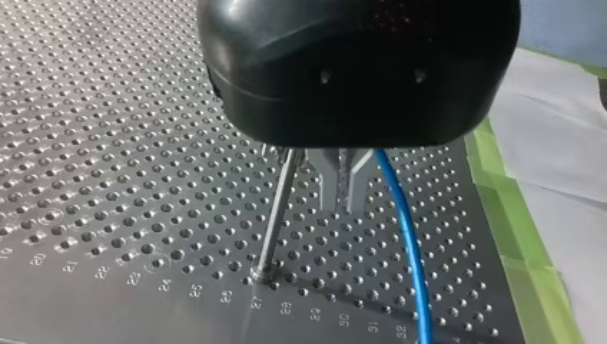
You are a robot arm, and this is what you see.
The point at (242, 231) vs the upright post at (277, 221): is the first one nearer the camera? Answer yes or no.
No.
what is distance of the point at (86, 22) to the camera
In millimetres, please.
About 504 mm.
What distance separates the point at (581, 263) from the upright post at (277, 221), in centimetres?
About 29.3 cm.
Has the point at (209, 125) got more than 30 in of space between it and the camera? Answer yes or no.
No.
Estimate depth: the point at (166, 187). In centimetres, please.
About 34.4 cm.
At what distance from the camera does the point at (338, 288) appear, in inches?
About 12.2 in.
